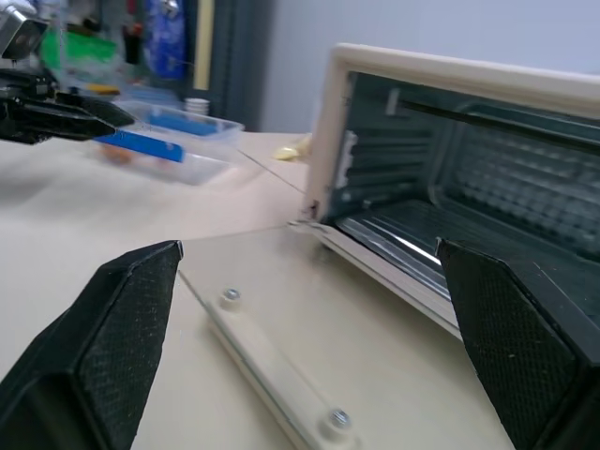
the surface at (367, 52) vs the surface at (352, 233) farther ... surface at (352, 233)
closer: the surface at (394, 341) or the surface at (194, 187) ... surface at (394, 341)
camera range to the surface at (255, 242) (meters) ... 0.372
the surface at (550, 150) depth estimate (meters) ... 0.366
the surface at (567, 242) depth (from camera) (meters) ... 0.365
